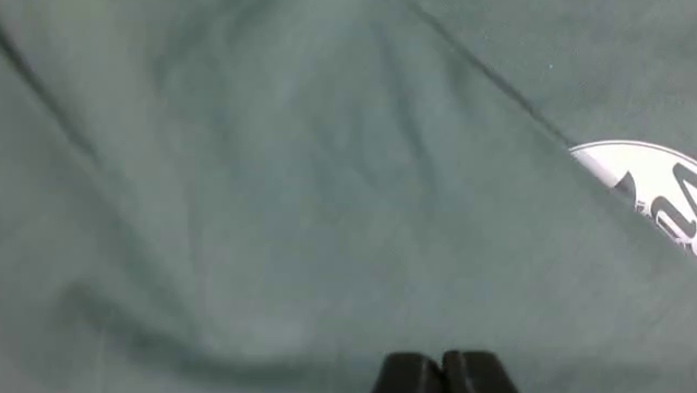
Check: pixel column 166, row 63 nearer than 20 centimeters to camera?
No
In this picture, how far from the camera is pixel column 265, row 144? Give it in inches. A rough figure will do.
11 inches
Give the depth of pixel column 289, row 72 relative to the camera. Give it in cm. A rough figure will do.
29 centimeters
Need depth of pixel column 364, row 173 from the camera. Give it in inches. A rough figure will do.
11 inches
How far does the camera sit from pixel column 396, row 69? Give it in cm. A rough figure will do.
28 centimeters
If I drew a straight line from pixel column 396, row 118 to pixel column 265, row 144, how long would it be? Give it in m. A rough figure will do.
0.04 meters
